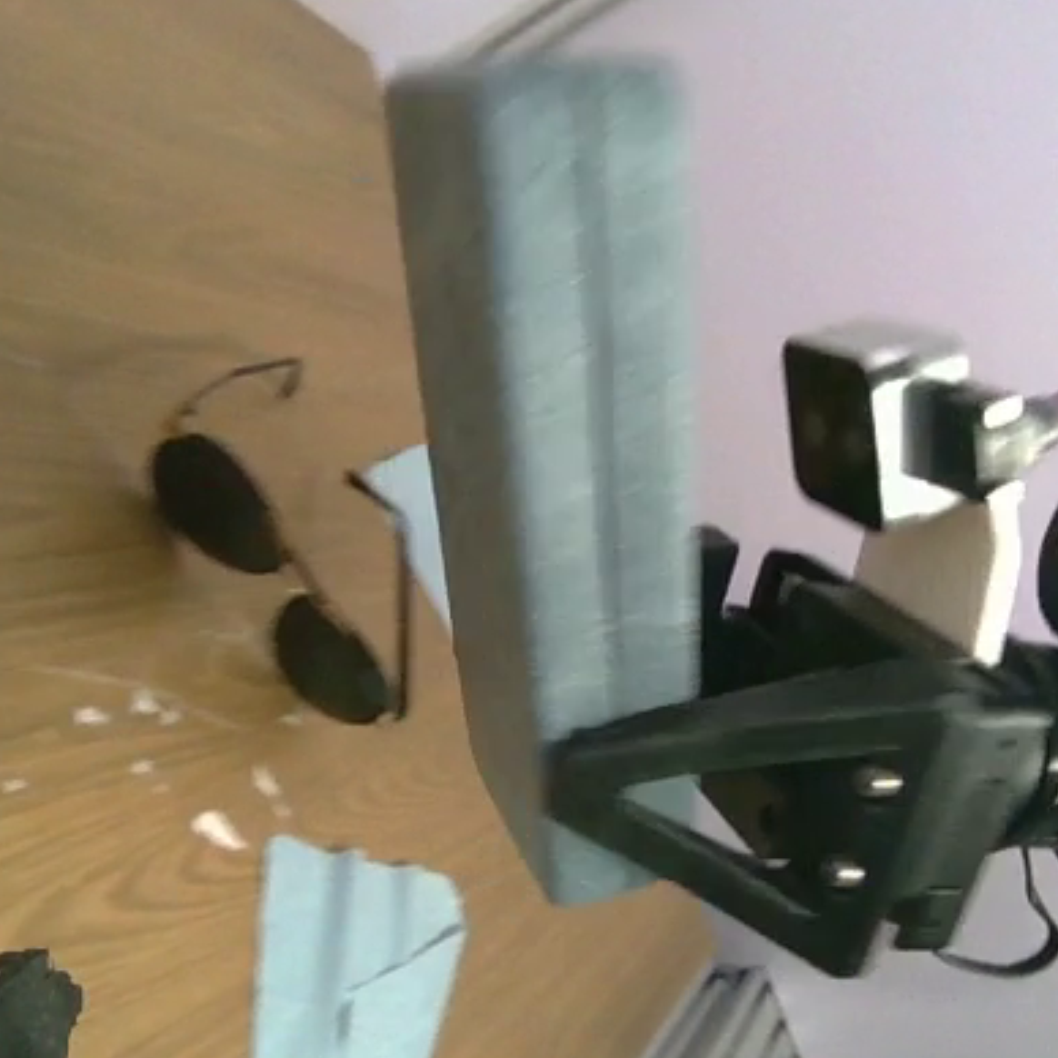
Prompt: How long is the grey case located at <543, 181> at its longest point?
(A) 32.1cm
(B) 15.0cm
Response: (B) 15.0cm

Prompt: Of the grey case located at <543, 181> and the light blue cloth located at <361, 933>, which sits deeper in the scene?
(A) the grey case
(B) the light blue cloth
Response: (B) the light blue cloth

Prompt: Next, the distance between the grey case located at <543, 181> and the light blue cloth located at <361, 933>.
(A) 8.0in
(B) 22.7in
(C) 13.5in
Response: (C) 13.5in

